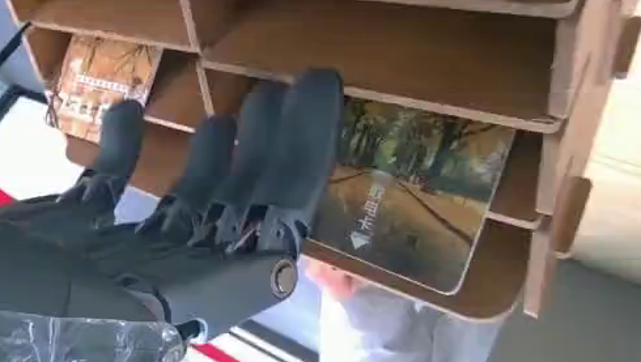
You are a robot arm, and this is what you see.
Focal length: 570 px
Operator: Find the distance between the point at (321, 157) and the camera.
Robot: Around 6.1 in.
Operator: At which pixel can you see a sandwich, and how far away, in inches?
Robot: Can't see any sandwich.
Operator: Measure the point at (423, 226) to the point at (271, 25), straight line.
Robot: Around 3.1 in.
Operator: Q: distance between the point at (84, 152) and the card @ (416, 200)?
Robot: Around 5.6 in.
